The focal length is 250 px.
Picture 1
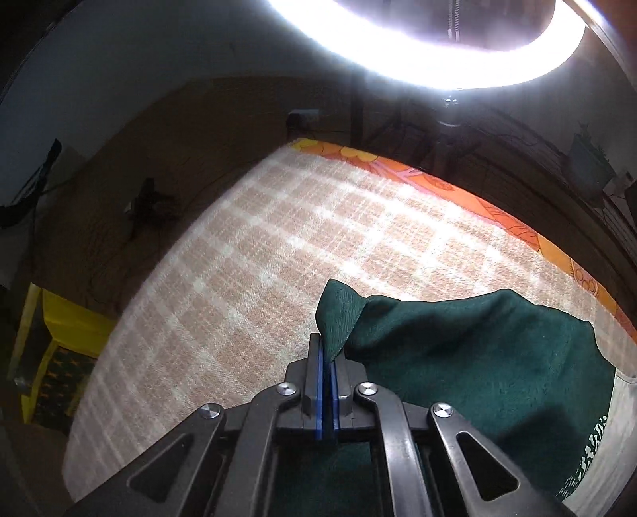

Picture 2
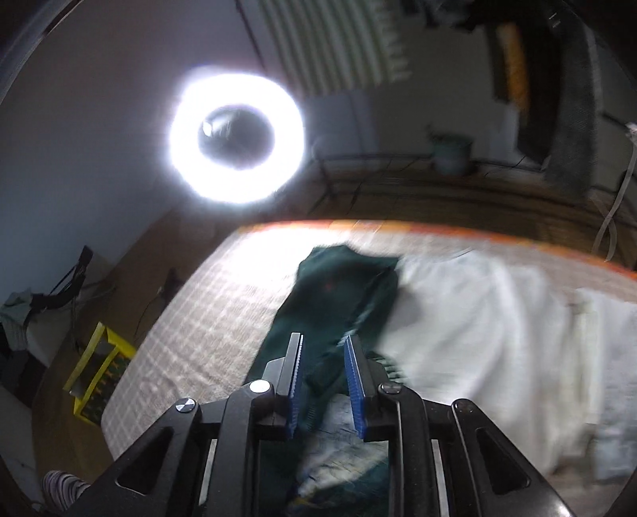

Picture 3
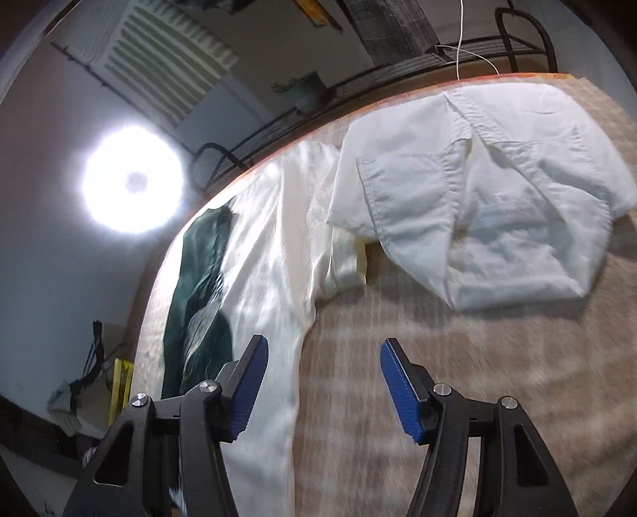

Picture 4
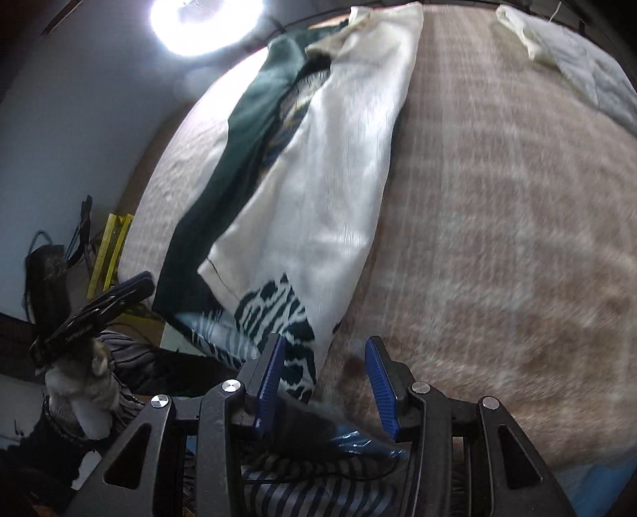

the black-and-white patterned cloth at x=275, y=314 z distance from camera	0.147 meters.
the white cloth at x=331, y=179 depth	0.160 meters.
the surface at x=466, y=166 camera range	0.123 meters.
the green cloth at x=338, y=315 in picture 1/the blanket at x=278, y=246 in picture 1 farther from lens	The blanket.
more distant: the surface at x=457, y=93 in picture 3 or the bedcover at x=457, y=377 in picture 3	The surface at x=457, y=93 in picture 3.
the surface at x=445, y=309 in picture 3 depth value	0.158 meters.
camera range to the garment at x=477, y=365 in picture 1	0.126 meters.
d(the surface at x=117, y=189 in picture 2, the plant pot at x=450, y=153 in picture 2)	2.616 meters.
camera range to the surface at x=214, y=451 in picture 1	0.054 meters.
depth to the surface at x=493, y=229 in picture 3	0.135 meters.
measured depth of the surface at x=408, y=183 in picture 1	0.223 meters.
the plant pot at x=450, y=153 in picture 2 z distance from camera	0.602 meters.
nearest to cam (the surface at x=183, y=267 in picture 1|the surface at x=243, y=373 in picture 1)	The surface at x=243, y=373 in picture 1.
